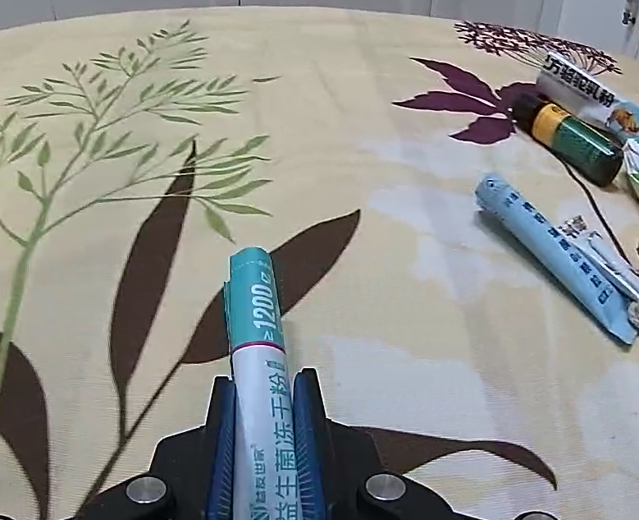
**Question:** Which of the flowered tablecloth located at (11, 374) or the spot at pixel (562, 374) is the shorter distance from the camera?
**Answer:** Should be the flowered tablecloth located at (11, 374).

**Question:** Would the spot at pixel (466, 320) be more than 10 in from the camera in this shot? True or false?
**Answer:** false

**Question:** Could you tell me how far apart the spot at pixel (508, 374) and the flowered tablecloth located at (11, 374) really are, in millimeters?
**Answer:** Around 159 mm.

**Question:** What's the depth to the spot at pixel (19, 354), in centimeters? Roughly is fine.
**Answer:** Somewhere near 14 cm.

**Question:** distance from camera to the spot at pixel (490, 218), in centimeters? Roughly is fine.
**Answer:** Looks like 21 cm.

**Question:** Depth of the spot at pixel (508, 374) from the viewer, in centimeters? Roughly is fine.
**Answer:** About 15 cm from the camera.

